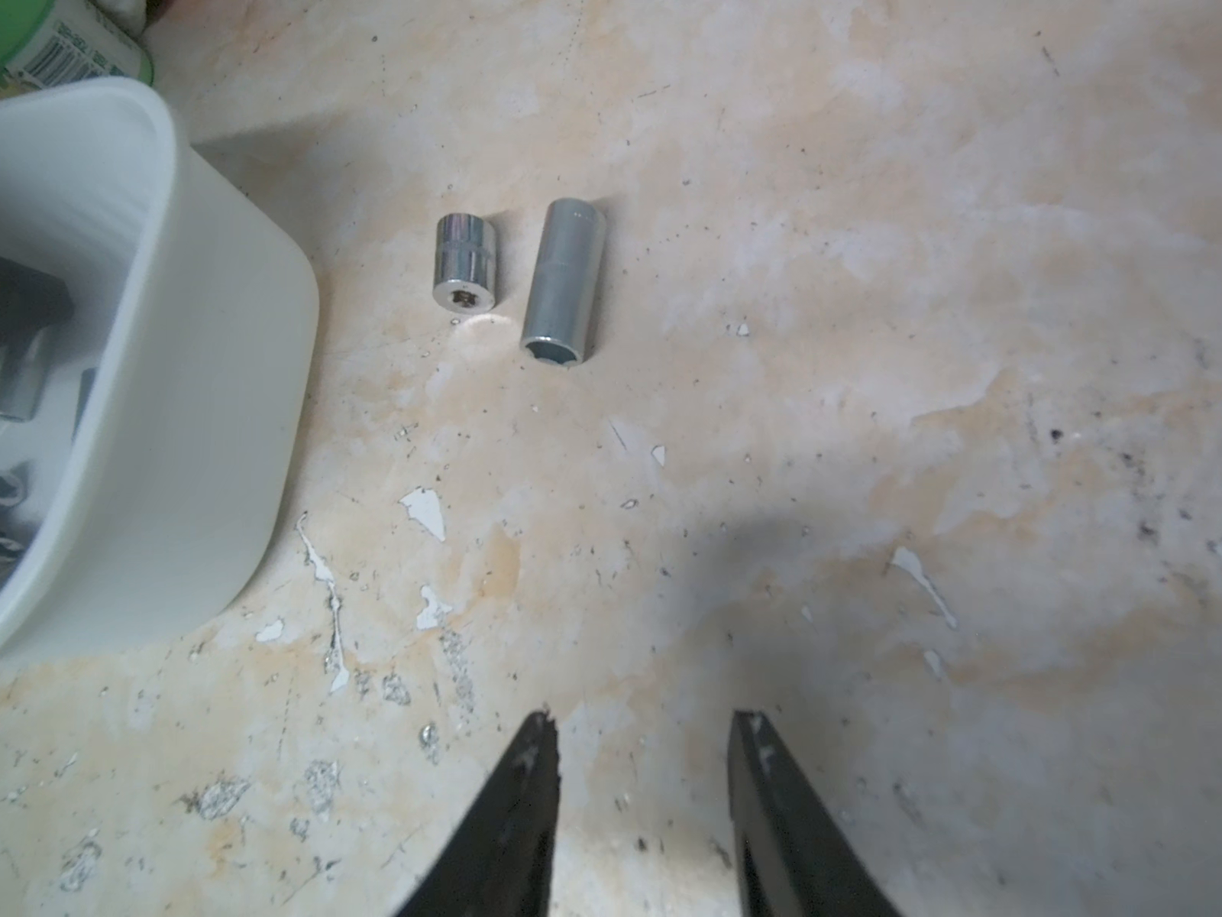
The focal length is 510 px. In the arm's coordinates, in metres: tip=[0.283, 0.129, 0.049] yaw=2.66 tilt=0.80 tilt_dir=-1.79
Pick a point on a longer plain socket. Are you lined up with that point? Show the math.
Longer plain socket: at (572, 240)
Spot straight below the gripper: (670, 707)
Offset right in the picture ≈ -0.025 m
Offset up in the picture ≈ 0.123 m
Picture right, in the arm's axes = (cos(yaw), sin(yaw)) = (cos(2.66), sin(2.66)) = (-0.886, 0.463)
Picture up, in the arm's axes = (-sin(yaw), cos(yaw)) = (-0.463, -0.886)
Move = offset right · picture right + offset up · picture up = -0.025 · (-0.886, 0.463) + 0.123 · (-0.463, -0.886) = (-0.035, -0.121) m
Goal = tip + move = (0.283, 0.129) + (-0.035, -0.121) = (0.248, 0.008) m
Distance to move = √((-0.035)² + (-0.121)²) = 0.126 m
Lined up (within 0.02 m)? 0.126 ≥ 0.02, so no
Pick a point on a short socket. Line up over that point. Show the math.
Short socket: at (465, 265)
Spot straight below the gripper: (670, 707)
Offset right in the picture ≈ -0.062 m
Offset up in the picture ≈ 0.122 m
Picture right, in the arm's axes = (cos(yaw), sin(yaw)) = (cos(2.66), sin(2.66)) = (-0.886, 0.463)
Picture up, in the arm's axes = (-sin(yaw), cos(yaw)) = (-0.463, -0.886)
Move = offset right · picture right + offset up · picture up = -0.062 · (-0.886, 0.463) + 0.122 · (-0.463, -0.886) = (-0.002, -0.137) m
Goal = tip + move = (0.283, 0.129) + (-0.002, -0.137) = (0.281, -0.008) m
Distance to move = √((-0.002)² + (-0.137)²) = 0.137 m
Already lined up (within 0.02 m)? 0.137 ≥ 0.02, so no
